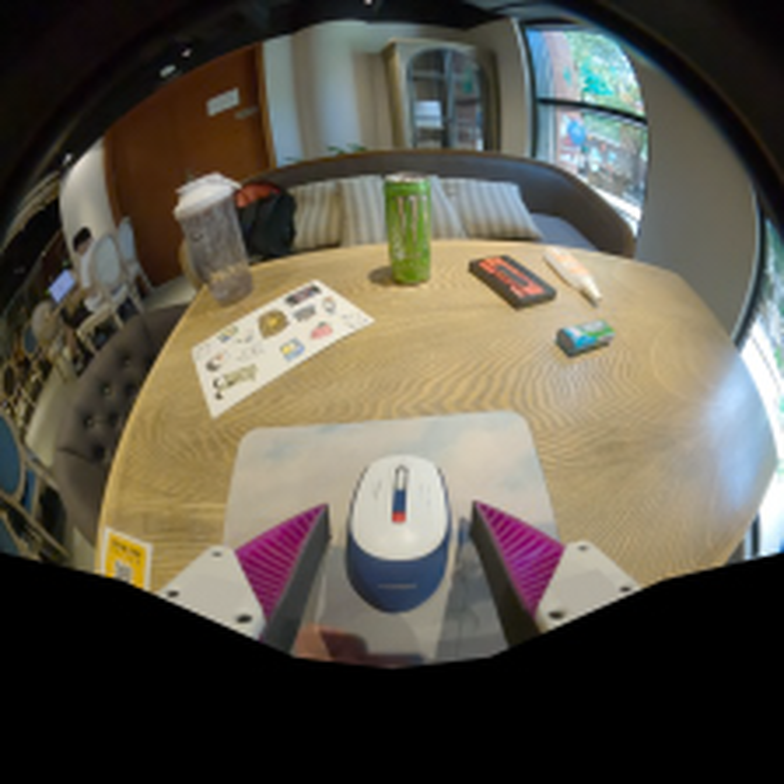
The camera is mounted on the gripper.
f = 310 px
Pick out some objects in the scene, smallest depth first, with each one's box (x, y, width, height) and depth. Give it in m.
white and blue computer mouse: [346, 455, 106, 157]; 0.169 m
gray mouse pad: [224, 413, 332, 249]; 0.237 m
blue and green battery: [556, 318, 60, 39]; 0.297 m
clear plastic cup: [175, 175, 77, 129]; 0.300 m
green beverage can: [385, 172, 45, 112]; 0.308 m
white sticker sheet: [192, 280, 182, 136]; 0.335 m
black and red box: [469, 256, 87, 52]; 0.379 m
white pen: [546, 248, 56, 56]; 0.413 m
striped pillow: [441, 178, 101, 64]; 1.000 m
striped pillow: [336, 175, 130, 70]; 1.017 m
striped pillow: [290, 182, 50, 70]; 1.084 m

